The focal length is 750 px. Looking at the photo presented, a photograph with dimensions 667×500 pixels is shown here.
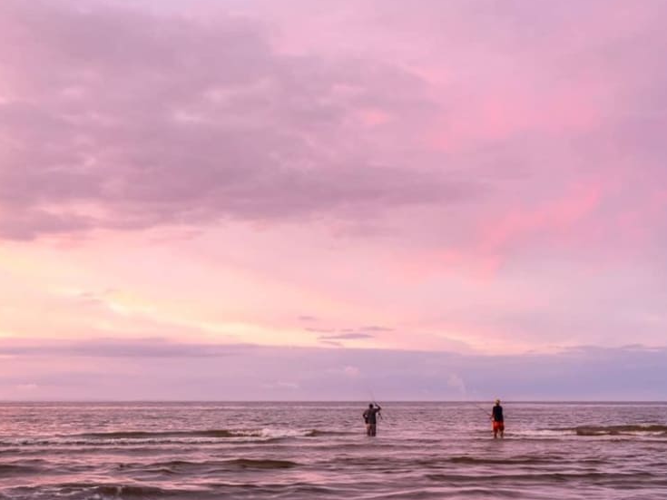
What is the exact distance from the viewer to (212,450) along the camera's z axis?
127ft

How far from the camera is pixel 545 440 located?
45480 millimetres

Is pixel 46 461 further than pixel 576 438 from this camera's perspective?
No

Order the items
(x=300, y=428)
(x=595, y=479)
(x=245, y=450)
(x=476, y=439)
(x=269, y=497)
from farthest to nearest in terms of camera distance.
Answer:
(x=300, y=428) > (x=476, y=439) > (x=245, y=450) > (x=595, y=479) > (x=269, y=497)

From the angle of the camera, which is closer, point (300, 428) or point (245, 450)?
point (245, 450)

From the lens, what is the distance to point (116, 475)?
25.9m

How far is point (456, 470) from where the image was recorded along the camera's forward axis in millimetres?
26911

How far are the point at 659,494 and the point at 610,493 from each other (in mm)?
1287

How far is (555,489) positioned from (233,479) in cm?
1022

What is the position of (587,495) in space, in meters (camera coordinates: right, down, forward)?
(6.86, 6.65, 20.08)

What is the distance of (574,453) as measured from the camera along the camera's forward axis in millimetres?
35076

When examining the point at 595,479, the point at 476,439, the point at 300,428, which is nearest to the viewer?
the point at 595,479

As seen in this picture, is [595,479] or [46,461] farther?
[46,461]

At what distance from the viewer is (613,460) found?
1225 inches

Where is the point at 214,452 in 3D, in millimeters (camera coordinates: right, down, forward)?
(-5856, 10027, 37442)

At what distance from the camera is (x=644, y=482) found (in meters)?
23.3

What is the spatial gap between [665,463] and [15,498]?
23.9 metres

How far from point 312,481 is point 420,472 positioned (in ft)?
14.9

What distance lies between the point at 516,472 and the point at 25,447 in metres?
26.8

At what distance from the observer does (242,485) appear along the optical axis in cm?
2300

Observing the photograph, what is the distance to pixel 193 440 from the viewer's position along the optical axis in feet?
154

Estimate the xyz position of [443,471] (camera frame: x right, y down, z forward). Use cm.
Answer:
(392, 791, 2673)

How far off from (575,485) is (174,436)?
33748 mm
